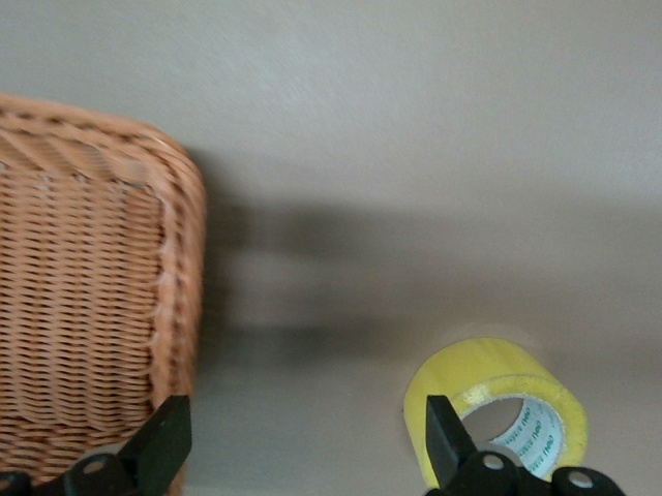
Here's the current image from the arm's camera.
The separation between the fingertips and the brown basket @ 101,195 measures 17.4 cm.
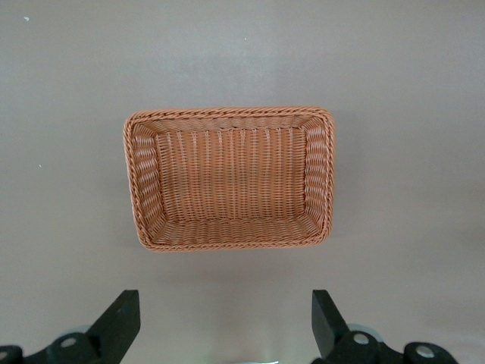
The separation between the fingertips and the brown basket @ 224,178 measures 39.3 cm.
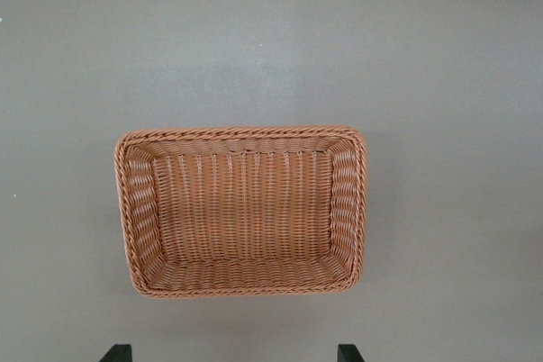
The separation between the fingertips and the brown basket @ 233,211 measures 39.1 cm.
